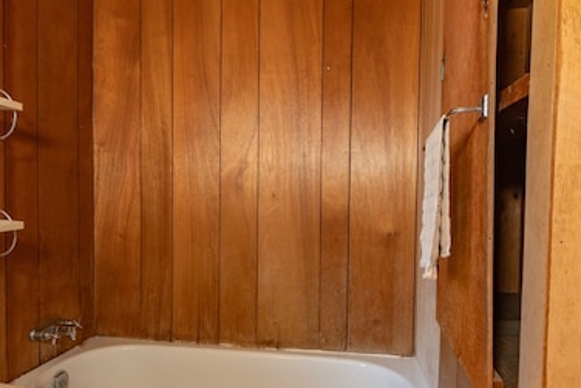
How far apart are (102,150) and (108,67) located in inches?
14.9

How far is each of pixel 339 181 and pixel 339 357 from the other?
72 cm

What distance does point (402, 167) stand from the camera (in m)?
1.79

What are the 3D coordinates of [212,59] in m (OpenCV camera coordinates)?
(-0.34, -0.58, 1.86)

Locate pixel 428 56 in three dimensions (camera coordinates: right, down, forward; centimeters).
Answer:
(50, -50, 163)

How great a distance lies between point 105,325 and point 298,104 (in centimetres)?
134

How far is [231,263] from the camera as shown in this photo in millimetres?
1857

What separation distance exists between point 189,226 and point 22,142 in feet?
2.39

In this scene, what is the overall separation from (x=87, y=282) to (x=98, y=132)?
69 cm

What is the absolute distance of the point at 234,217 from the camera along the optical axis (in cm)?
186

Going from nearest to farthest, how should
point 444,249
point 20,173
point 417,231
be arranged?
point 444,249 < point 20,173 < point 417,231

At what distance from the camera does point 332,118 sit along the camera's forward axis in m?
1.81

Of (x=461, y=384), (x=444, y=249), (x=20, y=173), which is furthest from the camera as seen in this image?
(x=20, y=173)

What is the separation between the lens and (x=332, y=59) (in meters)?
1.80

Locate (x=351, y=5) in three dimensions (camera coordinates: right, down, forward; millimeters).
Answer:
(238, -758, 1794)

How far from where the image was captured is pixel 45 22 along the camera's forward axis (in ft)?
5.33

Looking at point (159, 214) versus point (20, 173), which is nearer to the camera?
point (20, 173)

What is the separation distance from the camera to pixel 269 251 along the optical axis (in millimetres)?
1839

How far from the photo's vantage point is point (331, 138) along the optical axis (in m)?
1.82

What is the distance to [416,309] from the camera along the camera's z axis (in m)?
1.77

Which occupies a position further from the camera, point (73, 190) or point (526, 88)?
point (73, 190)

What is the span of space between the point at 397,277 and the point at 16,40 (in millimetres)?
1702

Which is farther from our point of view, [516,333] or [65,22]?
[65,22]
